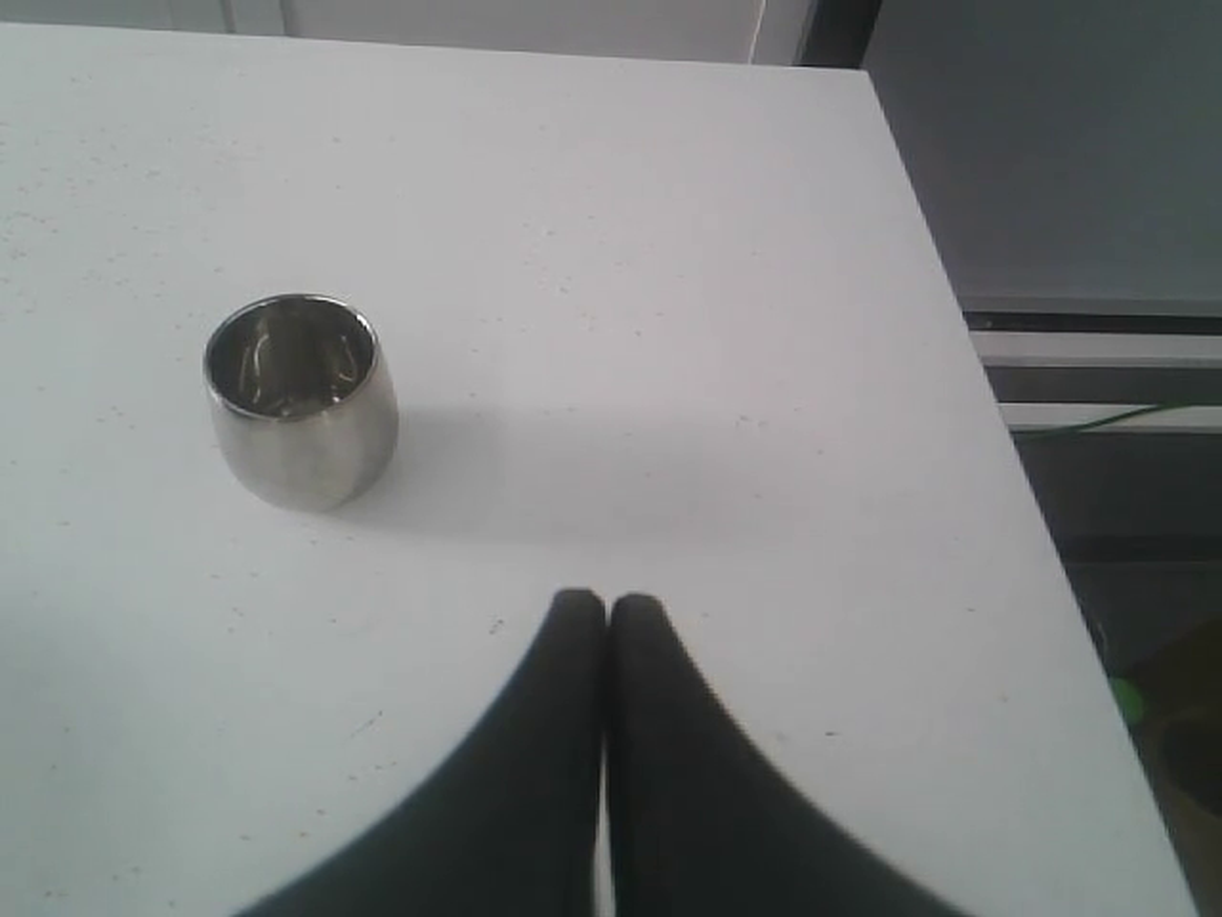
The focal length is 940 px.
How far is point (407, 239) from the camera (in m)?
0.535
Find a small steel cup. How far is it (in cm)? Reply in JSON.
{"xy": [294, 367], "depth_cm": 41.6}
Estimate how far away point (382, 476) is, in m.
0.437
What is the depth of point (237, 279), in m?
0.505
